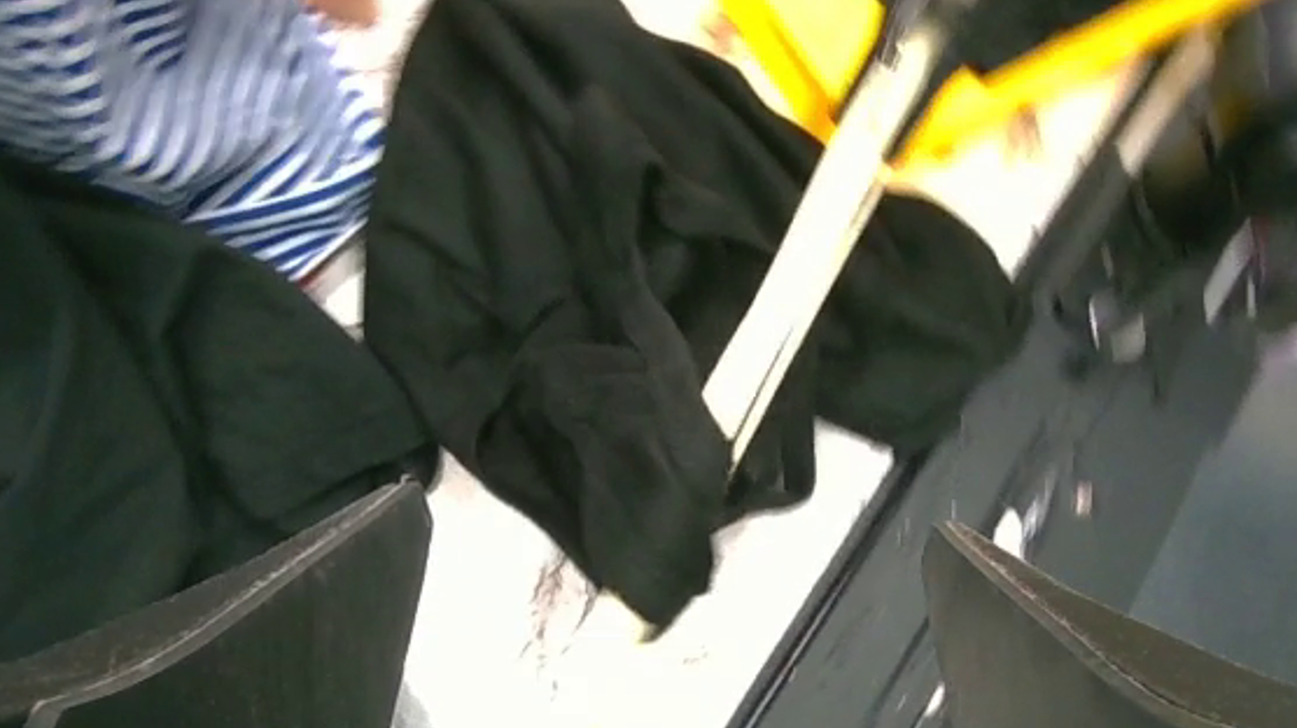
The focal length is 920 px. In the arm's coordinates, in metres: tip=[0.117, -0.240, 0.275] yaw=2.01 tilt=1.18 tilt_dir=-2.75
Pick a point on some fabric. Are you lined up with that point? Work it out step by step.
Fabric: pixel (589, 192)
Where the gripper would land, going straight down: (614, 646)
Offset right in the picture ≈ -0.019 m
Offset up in the picture ≈ 0.182 m
Picture right, in the arm's axes = (cos(yaw), sin(yaw)) = (cos(2.01), sin(2.01)) = (-0.425, 0.905)
Picture up, in the arm's axes = (-sin(yaw), cos(yaw)) = (-0.905, -0.425)
Move = offset right × picture right + offset up × picture up = -0.019 × (-0.425, 0.905) + 0.182 × (-0.905, -0.425) = (-0.157, -0.095) m
Goal = tip + move = (0.117, -0.240) + (-0.157, -0.095) = (-0.040, -0.335) m
Length of the move = √((-0.157)² + (-0.095)²) = 0.184 m
Lined up (within 0.02 m)? 0.184 ≥ 0.02, so no
